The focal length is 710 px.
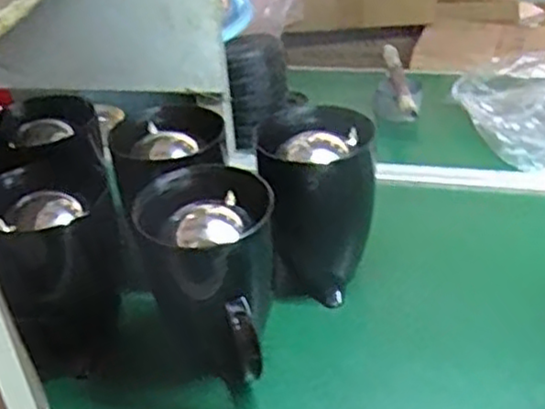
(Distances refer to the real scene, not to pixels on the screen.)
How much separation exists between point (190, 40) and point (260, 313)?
0.410m

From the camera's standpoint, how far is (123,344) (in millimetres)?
742

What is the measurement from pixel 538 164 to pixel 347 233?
0.360 meters

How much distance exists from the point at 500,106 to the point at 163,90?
52.6 cm

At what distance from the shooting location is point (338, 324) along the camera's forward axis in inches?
31.07

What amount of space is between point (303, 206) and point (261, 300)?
111 mm

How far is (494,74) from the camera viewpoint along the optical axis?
46.02 inches

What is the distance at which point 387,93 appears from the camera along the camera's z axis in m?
1.157

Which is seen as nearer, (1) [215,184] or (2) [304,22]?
(1) [215,184]

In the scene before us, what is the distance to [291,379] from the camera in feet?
2.365

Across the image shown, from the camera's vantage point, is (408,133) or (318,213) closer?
(318,213)

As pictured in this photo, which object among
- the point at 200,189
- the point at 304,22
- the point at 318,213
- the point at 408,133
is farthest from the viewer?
the point at 304,22

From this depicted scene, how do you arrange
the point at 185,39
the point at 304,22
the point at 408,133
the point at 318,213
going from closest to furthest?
the point at 318,213 → the point at 185,39 → the point at 408,133 → the point at 304,22

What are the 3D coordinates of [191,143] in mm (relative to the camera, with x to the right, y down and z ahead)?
(-91, -69, 804)

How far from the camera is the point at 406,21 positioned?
5.961 ft

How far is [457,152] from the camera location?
3.925 feet

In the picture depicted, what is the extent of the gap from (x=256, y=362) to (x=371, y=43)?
138.6cm

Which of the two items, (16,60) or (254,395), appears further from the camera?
(16,60)

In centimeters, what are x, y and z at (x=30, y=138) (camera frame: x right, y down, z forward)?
(-28.0, -7.7, 81.7)

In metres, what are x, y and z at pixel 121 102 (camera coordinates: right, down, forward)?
(-0.222, -0.150, 1.040)

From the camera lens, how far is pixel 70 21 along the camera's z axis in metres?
1.004

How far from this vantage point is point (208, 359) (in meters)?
0.721

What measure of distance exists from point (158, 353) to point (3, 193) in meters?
0.226
